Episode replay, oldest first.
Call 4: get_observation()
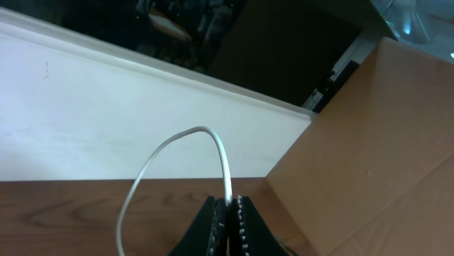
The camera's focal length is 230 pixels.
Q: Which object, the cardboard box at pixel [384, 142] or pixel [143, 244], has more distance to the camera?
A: the cardboard box at pixel [384, 142]
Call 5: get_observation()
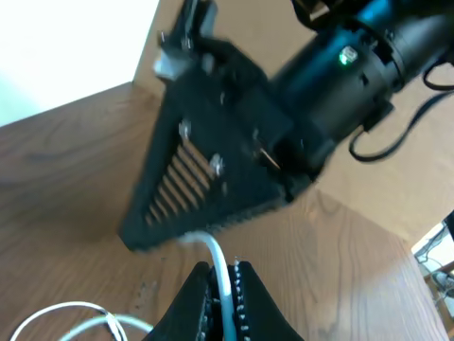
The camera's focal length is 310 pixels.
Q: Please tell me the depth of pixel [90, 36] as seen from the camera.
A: 52.0 cm
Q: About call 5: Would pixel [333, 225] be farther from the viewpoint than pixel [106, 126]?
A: yes
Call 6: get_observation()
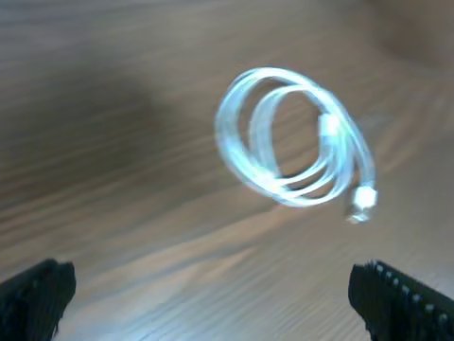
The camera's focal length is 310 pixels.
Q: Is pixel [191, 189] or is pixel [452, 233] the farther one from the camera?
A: pixel [452, 233]
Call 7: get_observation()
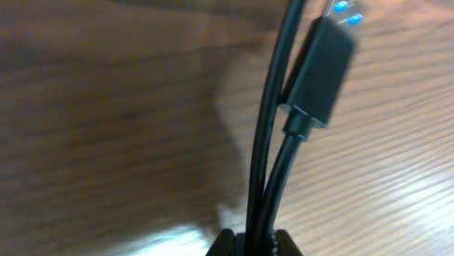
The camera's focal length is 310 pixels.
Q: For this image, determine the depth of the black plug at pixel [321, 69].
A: 9.5 cm
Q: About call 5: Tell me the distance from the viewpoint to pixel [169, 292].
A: 35.8 cm
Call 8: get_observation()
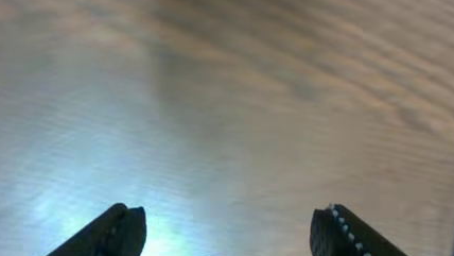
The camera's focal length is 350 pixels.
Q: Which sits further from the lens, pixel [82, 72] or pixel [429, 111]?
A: pixel [429, 111]
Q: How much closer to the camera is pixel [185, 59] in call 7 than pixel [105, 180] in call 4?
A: 57.0 cm
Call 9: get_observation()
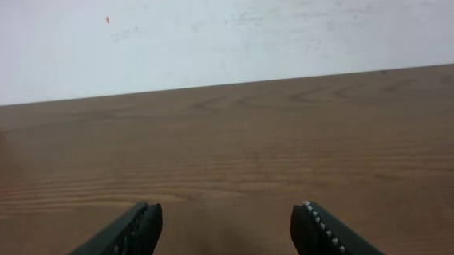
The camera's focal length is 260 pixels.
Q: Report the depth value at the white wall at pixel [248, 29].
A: 55.8 cm
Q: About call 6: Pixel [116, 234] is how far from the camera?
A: 18.5 cm
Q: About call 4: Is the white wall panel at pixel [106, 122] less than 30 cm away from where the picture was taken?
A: no
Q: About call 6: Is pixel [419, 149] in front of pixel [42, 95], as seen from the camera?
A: no
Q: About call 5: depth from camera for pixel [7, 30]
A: 36.9 cm
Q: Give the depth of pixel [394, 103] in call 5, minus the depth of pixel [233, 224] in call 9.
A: 36.6 cm
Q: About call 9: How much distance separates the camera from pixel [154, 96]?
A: 57.6 cm
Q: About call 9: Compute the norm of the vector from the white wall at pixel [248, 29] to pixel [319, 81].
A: 19.1 cm
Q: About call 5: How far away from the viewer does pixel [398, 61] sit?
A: 15.2 cm
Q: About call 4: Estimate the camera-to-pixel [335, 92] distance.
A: 96.3 cm
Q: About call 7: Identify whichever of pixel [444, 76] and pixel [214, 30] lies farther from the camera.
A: pixel [444, 76]
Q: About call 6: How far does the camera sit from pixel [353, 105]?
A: 29.0 cm
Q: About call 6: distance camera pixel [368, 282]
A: 9.6 cm
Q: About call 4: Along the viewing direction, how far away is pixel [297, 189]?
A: 100.0 cm
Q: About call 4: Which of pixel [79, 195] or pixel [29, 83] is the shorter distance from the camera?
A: pixel [29, 83]
